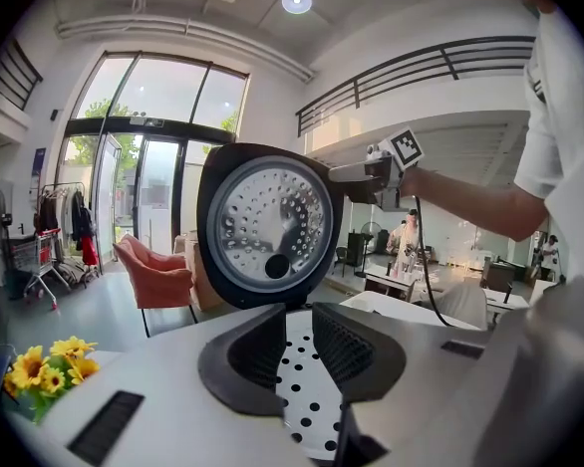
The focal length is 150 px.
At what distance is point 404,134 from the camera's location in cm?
19.9

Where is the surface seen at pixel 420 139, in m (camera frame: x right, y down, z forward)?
(2.203, -1.625, 1.844)

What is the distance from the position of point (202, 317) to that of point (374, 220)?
6788 mm

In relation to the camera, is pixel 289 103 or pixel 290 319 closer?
pixel 290 319

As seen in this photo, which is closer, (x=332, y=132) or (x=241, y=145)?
(x=241, y=145)

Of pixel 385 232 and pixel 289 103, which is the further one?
pixel 385 232

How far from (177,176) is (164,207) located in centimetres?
59.3

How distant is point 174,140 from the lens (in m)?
2.083

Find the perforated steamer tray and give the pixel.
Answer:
[307,402]

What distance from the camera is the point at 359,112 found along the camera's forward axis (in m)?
1.790

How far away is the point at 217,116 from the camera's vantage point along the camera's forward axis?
2.435 metres

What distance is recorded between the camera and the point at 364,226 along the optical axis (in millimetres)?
5613

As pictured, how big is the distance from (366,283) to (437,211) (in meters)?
4.702

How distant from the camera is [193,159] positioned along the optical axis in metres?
2.369

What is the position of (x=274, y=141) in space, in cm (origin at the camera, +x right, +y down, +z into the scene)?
(-39.4, -200.7, 297.8)

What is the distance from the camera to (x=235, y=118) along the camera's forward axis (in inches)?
103.94

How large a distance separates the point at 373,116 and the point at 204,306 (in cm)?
334.0

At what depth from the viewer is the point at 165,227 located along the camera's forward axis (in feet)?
7.426
